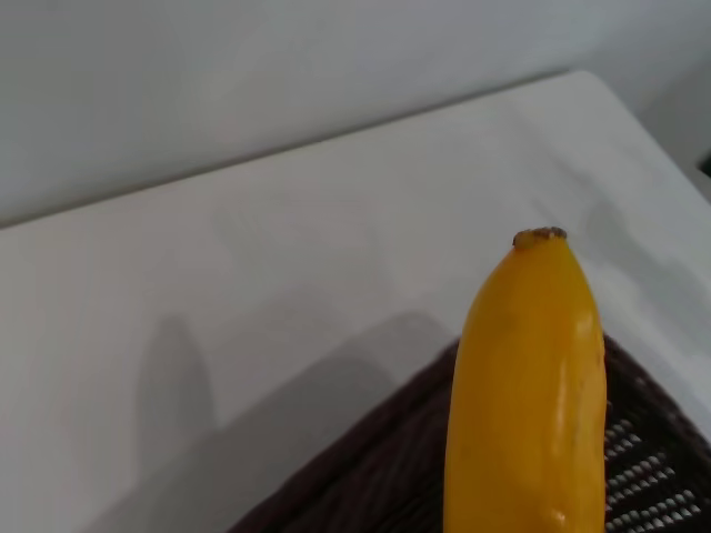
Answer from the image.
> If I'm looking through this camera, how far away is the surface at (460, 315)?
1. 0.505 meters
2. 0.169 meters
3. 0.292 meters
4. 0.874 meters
1
